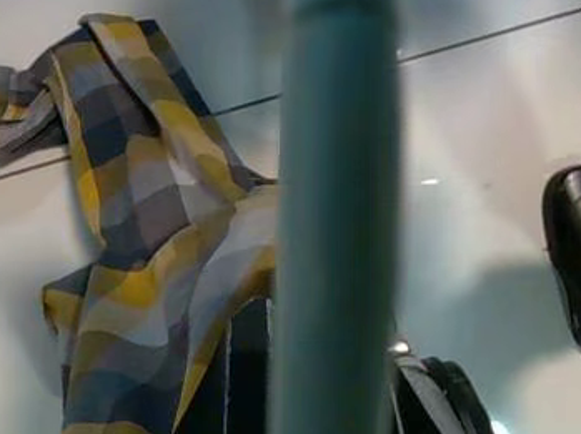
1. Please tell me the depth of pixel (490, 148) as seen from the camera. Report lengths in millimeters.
Around 662 millimeters.
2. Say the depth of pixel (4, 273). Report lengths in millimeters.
Approximately 643 millimeters.
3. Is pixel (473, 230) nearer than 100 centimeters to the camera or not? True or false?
True.
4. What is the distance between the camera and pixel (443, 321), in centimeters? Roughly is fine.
68 centimeters.
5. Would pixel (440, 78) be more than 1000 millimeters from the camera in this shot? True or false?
False.
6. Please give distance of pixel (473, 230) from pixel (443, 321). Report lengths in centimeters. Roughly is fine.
approx 10 centimeters
